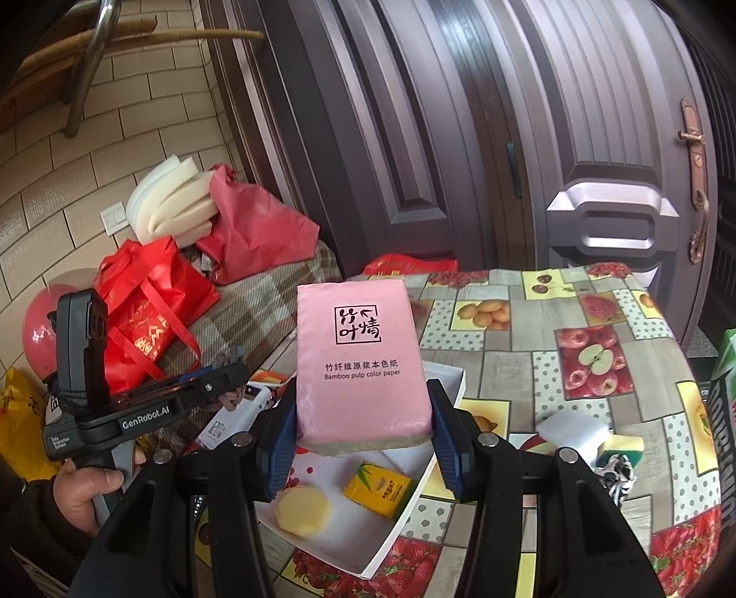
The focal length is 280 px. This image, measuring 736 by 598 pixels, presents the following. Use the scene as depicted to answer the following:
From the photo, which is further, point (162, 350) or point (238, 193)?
point (238, 193)

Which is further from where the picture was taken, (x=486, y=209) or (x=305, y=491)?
(x=486, y=209)

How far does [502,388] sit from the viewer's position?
37.5 centimetres

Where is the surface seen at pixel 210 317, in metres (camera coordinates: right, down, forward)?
(-0.362, 0.014, 0.595)

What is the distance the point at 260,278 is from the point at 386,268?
1.536ft

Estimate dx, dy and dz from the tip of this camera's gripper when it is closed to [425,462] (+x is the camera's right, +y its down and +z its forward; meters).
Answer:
(0.070, 0.143, 0.167)

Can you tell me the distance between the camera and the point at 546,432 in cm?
27.1

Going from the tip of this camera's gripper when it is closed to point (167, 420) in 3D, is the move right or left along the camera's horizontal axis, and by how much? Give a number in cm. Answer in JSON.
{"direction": "left", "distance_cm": 11.8}

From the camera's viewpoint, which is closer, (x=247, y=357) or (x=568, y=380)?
(x=568, y=380)

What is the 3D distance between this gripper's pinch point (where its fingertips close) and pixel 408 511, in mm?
202

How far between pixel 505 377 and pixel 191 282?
64.5cm

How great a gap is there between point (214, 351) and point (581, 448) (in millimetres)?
700

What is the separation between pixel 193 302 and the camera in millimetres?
555

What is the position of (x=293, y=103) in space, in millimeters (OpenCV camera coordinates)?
(-225, -652, 694)

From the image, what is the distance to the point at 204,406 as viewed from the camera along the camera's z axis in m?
0.190

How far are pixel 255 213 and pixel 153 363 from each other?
0.452 m

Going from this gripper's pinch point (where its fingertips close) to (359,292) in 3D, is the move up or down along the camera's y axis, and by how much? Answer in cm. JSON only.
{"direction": "up", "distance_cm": 4.4}

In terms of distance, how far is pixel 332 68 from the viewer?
70.9 cm

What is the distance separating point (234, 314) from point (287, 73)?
0.784 meters

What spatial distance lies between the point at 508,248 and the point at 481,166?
0.250 metres

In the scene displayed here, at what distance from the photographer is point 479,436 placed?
77 mm

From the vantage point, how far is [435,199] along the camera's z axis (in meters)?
0.853

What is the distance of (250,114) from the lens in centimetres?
72.3

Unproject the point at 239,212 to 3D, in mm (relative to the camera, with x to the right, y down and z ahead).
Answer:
(-315, -248, 631)

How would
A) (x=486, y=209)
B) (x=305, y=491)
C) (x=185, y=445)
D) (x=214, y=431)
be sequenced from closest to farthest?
(x=305, y=491) → (x=214, y=431) → (x=185, y=445) → (x=486, y=209)

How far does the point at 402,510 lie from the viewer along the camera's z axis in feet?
0.792

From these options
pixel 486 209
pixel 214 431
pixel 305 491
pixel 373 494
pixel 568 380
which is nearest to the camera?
pixel 373 494
